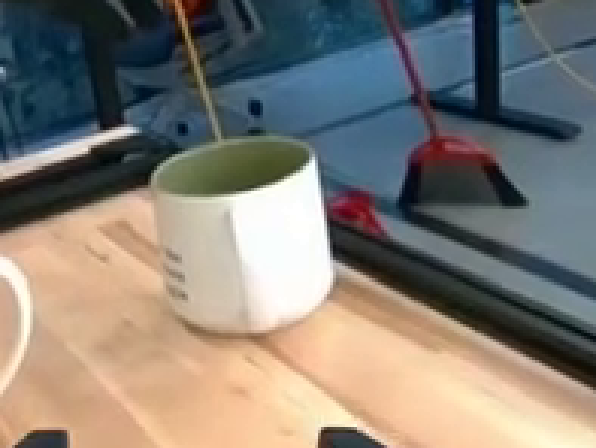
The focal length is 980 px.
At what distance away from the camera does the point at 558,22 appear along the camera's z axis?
15.678 ft

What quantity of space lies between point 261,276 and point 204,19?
3.007m

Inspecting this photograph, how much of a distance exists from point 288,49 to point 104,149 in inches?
130.70

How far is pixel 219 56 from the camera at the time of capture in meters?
3.717

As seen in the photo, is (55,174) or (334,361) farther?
(55,174)

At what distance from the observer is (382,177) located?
322.7 cm

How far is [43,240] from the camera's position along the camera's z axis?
0.750 m

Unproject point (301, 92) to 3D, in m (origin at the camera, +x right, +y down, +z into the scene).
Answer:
(-0.009, -0.524, 4.077)

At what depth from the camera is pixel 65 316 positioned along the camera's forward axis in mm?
618

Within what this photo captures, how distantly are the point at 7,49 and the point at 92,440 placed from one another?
3134 mm

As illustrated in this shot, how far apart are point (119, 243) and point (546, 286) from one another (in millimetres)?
1913

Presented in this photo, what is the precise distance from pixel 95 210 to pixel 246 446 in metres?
0.375

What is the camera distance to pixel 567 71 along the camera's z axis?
13.412 feet

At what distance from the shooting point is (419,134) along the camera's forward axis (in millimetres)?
3557

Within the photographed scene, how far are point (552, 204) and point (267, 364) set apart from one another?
2516mm

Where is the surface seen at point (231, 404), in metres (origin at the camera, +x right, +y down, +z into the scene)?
(-0.035, 0.093, 0.505)

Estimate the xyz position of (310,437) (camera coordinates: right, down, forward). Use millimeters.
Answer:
(4, 102, 470)

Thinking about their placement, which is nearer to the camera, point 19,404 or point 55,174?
point 19,404

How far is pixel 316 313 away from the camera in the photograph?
590 millimetres

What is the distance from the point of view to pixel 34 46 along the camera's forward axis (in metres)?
3.422
